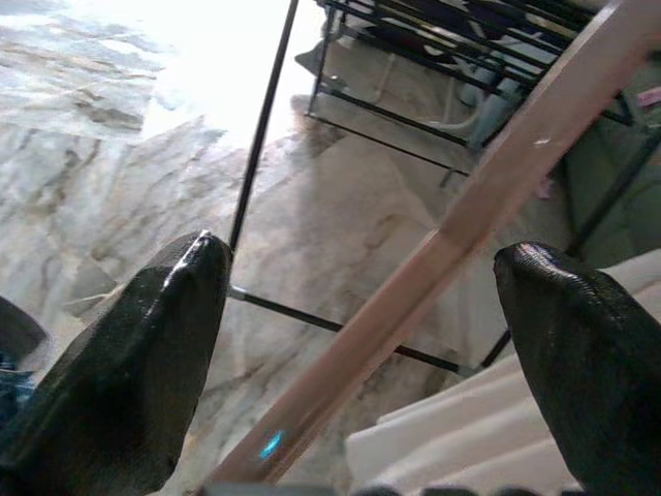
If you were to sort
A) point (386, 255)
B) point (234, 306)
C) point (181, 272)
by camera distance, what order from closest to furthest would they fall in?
1. point (181, 272)
2. point (234, 306)
3. point (386, 255)

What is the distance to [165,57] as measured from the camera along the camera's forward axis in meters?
1.213

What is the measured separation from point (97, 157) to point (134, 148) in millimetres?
84

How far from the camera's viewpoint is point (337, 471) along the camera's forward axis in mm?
716

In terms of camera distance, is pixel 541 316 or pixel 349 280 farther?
pixel 349 280

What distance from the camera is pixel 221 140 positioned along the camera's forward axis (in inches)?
42.65

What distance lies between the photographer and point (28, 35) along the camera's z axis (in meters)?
1.122

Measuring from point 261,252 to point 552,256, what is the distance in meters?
0.858

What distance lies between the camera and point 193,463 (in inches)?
26.25

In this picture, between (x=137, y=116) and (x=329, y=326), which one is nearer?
(x=329, y=326)

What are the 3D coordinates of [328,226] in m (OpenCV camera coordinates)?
(-0.004, -0.039, 1.007)

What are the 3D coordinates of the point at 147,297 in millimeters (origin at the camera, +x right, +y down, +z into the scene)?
(-29, 9, 67)

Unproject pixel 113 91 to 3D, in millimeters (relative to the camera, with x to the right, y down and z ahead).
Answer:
(-563, -393, 1085)

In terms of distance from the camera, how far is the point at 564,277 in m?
0.076

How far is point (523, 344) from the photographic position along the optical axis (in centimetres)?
9.1

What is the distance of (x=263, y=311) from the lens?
841 mm

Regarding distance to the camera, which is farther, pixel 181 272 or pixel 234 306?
pixel 234 306

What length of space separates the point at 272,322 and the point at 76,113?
0.708 metres

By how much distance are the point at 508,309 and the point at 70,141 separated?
1.101 m

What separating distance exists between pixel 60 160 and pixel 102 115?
173 millimetres

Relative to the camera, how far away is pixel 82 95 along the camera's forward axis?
104.8 cm

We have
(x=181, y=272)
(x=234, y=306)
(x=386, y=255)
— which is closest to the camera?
(x=181, y=272)

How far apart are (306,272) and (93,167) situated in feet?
1.738
